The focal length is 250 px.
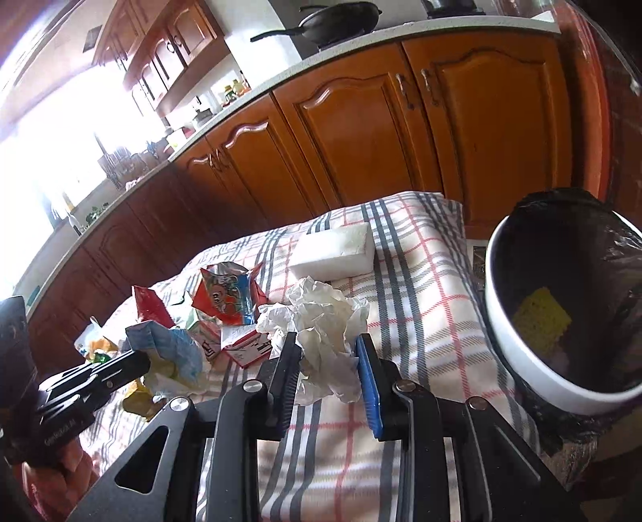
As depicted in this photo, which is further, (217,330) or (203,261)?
(203,261)

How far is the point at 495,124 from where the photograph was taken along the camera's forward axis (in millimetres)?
454

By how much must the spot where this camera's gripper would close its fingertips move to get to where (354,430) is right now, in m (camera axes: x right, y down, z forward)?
(0.018, 0.063, 0.007)

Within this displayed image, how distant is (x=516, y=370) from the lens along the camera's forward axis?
4.44 inches

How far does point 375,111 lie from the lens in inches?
23.46

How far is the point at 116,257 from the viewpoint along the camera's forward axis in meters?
0.985

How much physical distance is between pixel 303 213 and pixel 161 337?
3.151 ft

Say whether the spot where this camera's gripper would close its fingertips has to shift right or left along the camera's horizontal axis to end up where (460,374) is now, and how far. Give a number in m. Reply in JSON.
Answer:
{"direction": "right", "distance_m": 0.082}

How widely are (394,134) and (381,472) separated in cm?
76.4

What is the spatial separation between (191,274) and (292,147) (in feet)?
2.073

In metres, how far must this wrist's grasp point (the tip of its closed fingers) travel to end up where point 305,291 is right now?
0.031

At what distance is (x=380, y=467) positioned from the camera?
0.108 meters

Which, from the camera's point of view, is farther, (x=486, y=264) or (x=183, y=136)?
(x=183, y=136)

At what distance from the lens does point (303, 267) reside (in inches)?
9.53

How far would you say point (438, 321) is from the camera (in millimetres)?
162

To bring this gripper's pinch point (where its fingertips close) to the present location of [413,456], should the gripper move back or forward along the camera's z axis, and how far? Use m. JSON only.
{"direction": "back", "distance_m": 0.082}

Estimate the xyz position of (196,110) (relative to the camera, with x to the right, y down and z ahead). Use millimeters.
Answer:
(-899, -1151, 1270)

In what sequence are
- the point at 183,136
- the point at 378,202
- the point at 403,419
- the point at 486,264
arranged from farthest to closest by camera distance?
the point at 183,136 → the point at 378,202 → the point at 486,264 → the point at 403,419

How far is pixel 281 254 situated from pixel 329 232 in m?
0.096

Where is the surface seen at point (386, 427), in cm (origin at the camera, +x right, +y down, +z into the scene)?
(1.8, 4.5, 6.2)

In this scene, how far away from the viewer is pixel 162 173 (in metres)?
1.146

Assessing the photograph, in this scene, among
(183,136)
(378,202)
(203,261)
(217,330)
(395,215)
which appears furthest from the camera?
(183,136)

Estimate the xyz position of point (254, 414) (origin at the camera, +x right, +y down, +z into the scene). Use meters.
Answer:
(-0.022, 0.043, 0.066)

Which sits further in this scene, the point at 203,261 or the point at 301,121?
the point at 301,121

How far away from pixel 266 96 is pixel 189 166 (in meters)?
0.706

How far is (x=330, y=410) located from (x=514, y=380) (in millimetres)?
125

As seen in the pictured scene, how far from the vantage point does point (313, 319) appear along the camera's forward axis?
0.118m
